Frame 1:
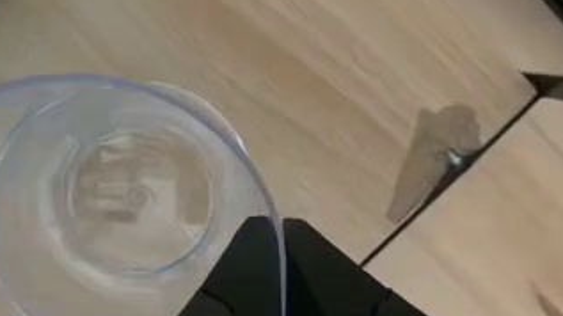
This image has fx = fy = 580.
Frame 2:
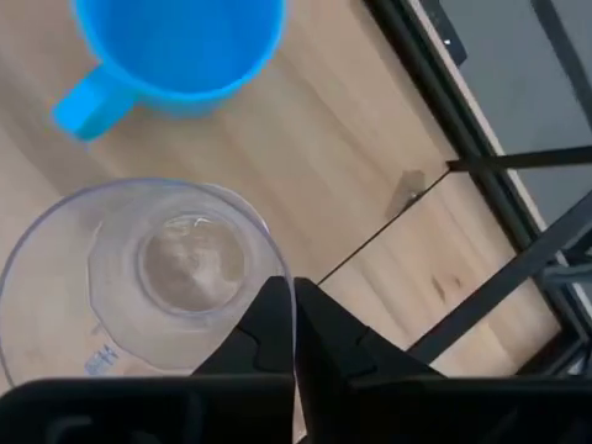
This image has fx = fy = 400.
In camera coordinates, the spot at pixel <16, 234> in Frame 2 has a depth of 27.1cm.
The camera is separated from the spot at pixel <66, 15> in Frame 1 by 21.7cm.
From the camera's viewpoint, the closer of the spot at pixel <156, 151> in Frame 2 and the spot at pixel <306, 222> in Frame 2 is the spot at pixel <156, 151> in Frame 2.
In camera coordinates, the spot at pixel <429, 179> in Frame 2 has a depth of 36.9cm.
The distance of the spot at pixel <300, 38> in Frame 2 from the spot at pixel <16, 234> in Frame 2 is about 26.0cm.
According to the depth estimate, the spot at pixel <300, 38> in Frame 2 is 31.7cm from the camera.
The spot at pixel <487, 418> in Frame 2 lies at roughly 3.9cm from the camera.
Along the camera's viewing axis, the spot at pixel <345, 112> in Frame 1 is 24.2cm out.
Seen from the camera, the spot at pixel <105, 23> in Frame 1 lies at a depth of 22.0cm.
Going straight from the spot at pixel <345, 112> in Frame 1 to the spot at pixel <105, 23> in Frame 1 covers 10.3cm.
